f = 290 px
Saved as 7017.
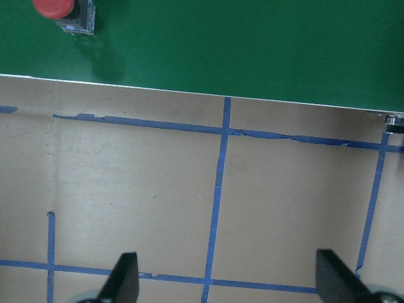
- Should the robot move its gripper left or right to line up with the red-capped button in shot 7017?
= left
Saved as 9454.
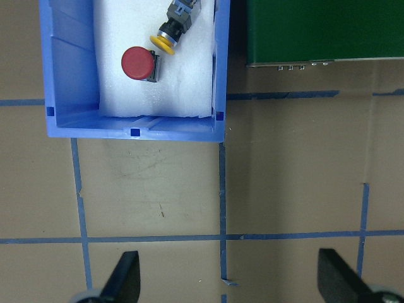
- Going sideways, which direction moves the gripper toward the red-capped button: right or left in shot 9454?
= left
